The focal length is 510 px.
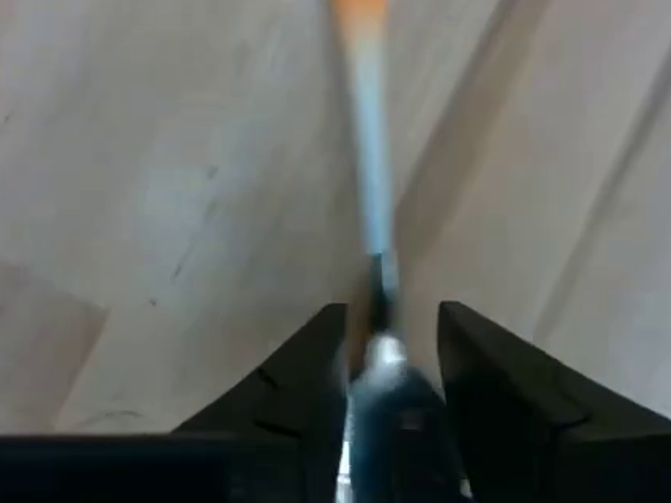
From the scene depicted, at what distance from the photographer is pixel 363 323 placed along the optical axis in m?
0.113

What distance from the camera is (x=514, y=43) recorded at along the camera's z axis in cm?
11.5

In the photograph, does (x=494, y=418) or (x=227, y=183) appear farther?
(x=227, y=183)

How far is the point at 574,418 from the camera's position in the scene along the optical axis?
0.202ft

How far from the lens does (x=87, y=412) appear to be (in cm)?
10.8

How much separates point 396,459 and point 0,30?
0.382 feet

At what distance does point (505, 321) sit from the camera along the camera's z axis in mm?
117

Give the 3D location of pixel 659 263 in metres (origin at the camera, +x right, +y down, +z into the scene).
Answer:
(0.079, 0.003, 0.121)

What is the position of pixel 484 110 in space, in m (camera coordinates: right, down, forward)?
(0.034, -0.032, 0.115)

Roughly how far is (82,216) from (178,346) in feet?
0.110

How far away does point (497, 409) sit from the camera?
3.15 inches

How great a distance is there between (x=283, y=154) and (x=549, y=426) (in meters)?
0.074

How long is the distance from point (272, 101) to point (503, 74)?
0.053m

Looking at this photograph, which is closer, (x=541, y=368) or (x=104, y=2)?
(x=541, y=368)

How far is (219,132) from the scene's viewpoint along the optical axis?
0.358 ft

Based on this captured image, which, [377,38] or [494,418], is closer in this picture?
[494,418]

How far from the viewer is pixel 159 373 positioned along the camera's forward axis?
0.109m

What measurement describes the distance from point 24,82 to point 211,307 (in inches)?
2.34

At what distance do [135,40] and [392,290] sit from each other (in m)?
0.076

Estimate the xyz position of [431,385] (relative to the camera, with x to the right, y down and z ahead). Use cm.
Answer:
(2.1, 2.9, 11.1)

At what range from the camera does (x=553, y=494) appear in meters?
0.063
